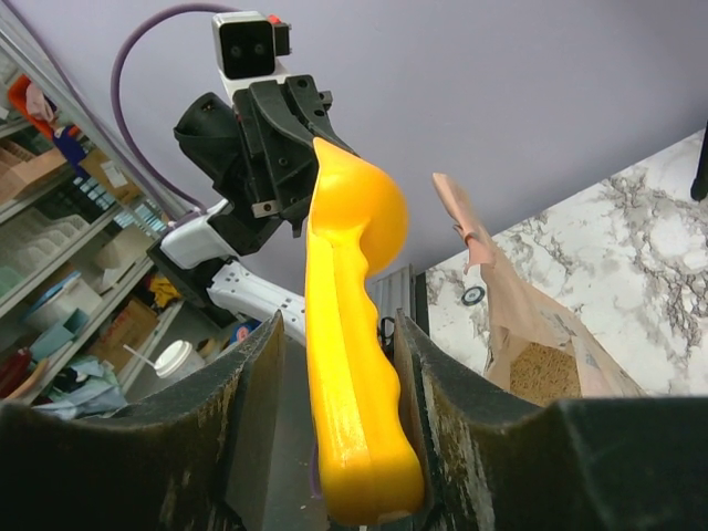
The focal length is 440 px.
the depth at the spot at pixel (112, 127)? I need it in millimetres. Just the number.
756
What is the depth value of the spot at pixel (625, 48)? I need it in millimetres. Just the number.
629
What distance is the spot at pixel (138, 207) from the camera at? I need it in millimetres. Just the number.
2460
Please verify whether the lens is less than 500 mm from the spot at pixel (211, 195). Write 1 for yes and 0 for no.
0
